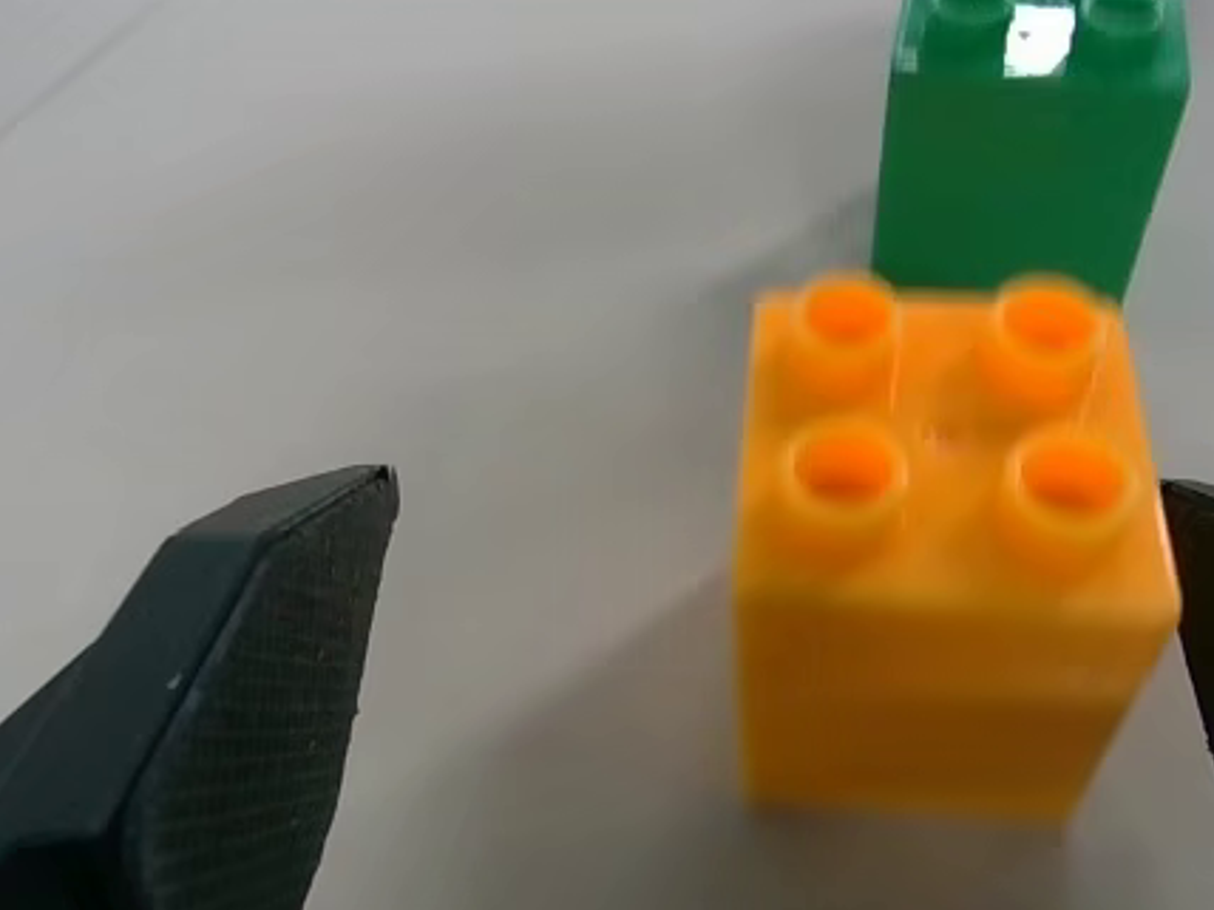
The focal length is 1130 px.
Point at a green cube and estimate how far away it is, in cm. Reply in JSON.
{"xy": [1042, 55], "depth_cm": 12.2}
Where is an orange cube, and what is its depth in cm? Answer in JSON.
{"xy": [960, 574], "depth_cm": 7.8}
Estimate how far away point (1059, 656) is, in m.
0.079
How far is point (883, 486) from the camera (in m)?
0.078
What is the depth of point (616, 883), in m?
0.099
